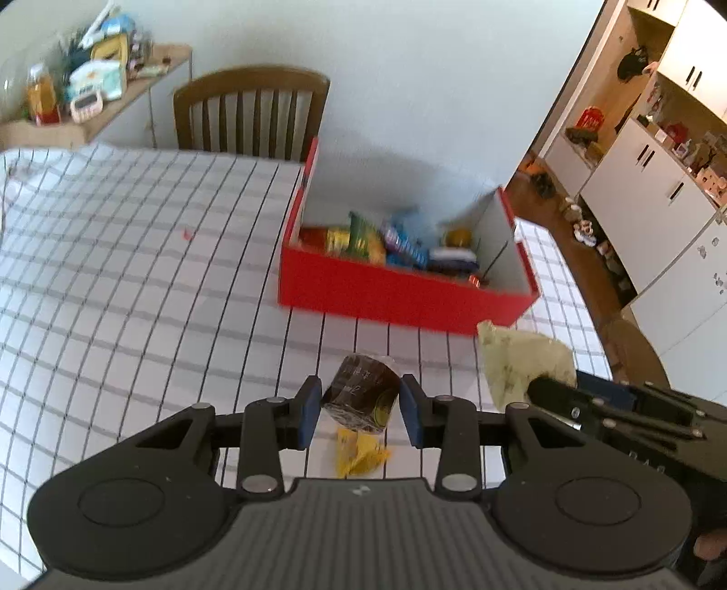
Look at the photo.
Q1. camera to pixel (386, 128) distance pls
A: 43.4 inches
B: 22.1 inches
A1. A

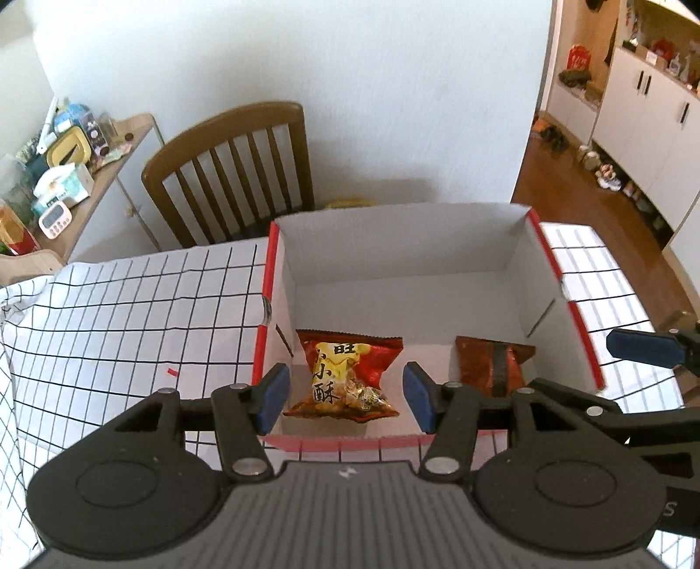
Q2. camera to pixel (453, 454) distance pls
A: 2.5 inches
B: 8.9 inches
C: 16.8 inches
D: 4.7 inches
A2. A

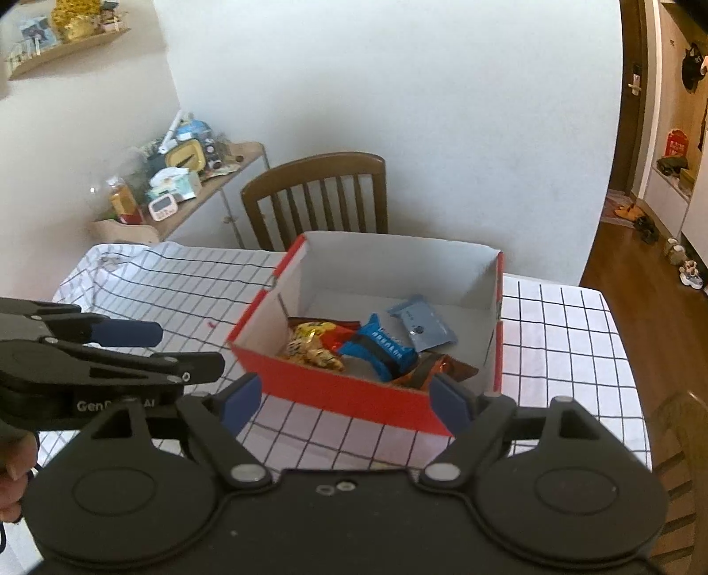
Q3. camera to pixel (542, 133) distance pls
A: 32.1 inches
B: 66.1 inches
A3. A

